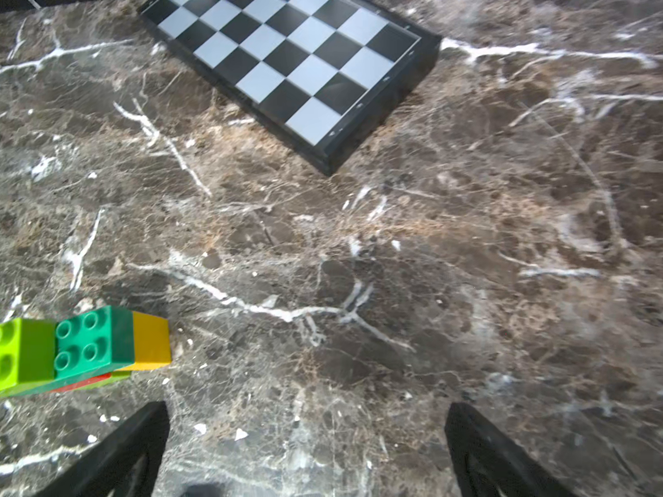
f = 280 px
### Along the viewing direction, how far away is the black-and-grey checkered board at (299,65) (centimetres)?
24.4 centimetres

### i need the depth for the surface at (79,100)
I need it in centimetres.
28.8 centimetres

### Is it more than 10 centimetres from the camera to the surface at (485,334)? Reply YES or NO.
YES

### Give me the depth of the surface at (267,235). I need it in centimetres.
22.5 centimetres

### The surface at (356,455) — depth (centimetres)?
17.4 centimetres

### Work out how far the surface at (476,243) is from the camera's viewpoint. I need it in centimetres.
21.6 centimetres

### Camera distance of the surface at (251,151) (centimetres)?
25.3 centimetres

